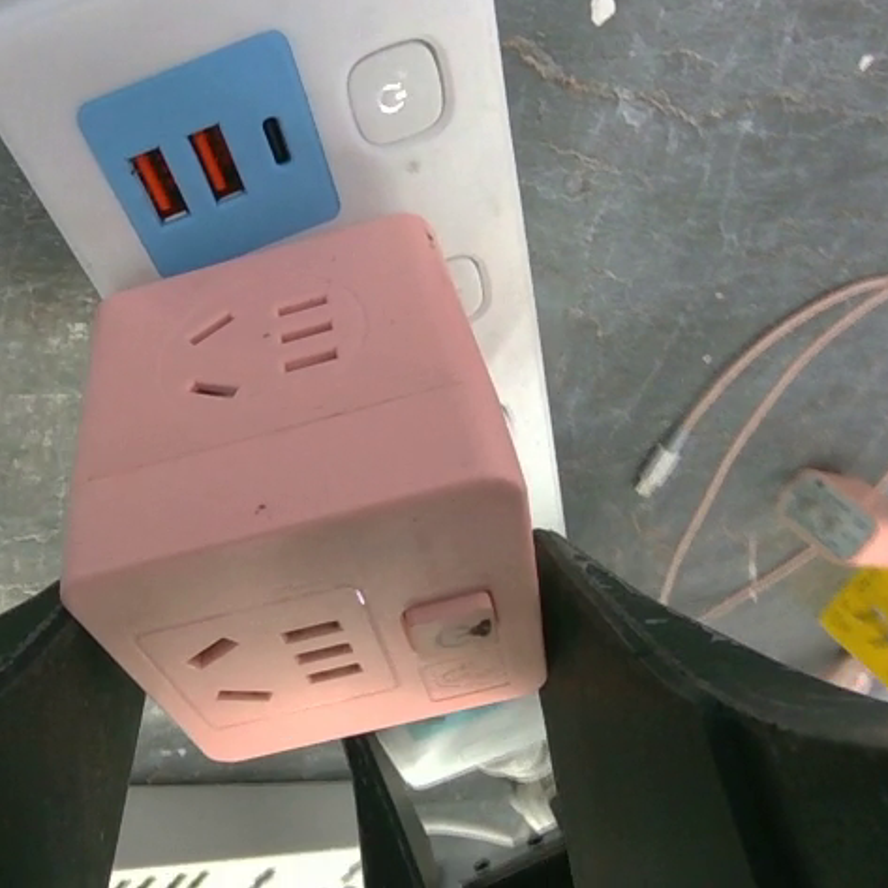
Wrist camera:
To put the pink charger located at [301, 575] at the white adapter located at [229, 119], which way in the frame must it move? Answer with up or down.
=> up
Would a 9 cm gap between the fingers be wide enough for the pink charger?
=> yes
To be horizontally centred in the wrist-camera photo, does the white adapter need to move right or left?
=> right
